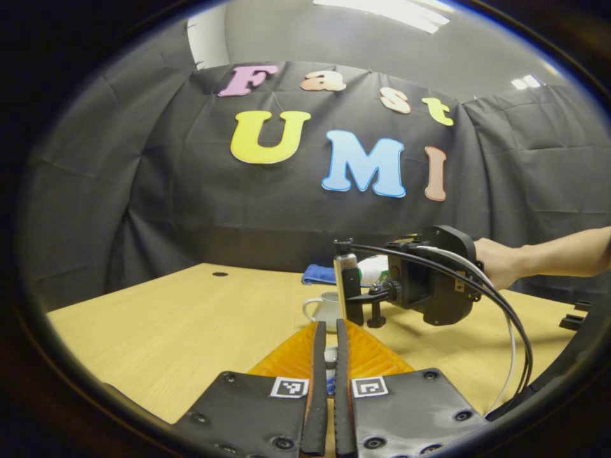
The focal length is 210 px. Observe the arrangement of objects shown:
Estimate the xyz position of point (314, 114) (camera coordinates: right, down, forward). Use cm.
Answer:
(2.6, -65.8, 87.3)

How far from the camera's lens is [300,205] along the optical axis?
852 millimetres

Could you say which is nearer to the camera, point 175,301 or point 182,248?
point 175,301

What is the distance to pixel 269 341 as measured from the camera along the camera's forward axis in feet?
0.977

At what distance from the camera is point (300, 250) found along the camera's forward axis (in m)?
0.862

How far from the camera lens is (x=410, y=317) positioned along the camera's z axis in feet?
1.292

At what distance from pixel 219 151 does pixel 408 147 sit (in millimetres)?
925

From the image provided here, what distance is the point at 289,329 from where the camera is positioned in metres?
0.352

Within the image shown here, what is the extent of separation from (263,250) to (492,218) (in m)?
1.201

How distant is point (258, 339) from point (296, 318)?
0.122m

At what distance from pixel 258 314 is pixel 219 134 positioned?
0.898m

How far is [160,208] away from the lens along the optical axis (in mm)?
780

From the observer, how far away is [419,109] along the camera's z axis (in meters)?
0.869

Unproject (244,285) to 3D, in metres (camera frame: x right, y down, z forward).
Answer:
(-0.205, 0.208, 0.620)

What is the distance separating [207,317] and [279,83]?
1.266 meters

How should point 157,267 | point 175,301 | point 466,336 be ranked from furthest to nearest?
point 157,267 > point 175,301 > point 466,336

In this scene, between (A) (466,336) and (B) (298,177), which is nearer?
(A) (466,336)

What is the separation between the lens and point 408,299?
0.198 metres

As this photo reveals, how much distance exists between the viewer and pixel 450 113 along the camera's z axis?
861mm

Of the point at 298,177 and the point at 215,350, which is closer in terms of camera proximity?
the point at 215,350

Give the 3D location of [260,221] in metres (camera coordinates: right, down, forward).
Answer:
(-0.191, -0.039, 0.847)

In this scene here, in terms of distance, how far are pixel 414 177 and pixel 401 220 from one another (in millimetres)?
261

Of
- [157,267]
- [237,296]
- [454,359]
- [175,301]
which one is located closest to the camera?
[454,359]
